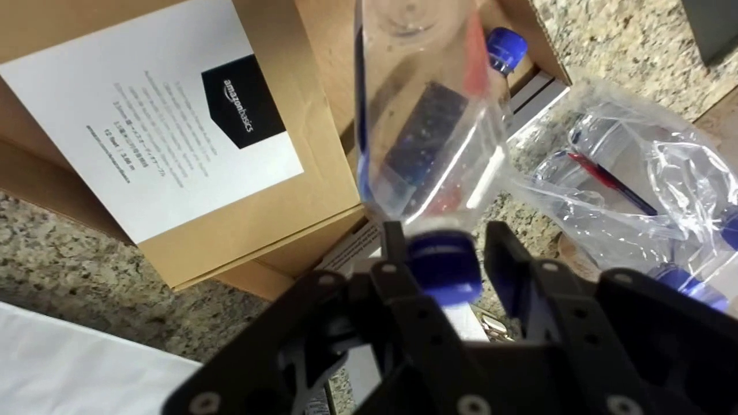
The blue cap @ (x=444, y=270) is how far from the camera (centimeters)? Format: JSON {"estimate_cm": 15.1}
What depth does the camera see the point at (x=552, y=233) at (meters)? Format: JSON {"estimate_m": 0.528}
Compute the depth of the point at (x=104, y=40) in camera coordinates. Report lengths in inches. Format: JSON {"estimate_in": 8.7}
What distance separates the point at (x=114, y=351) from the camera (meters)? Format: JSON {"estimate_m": 0.342}
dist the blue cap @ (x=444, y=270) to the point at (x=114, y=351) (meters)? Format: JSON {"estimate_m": 0.317}
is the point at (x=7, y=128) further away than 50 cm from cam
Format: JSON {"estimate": false}
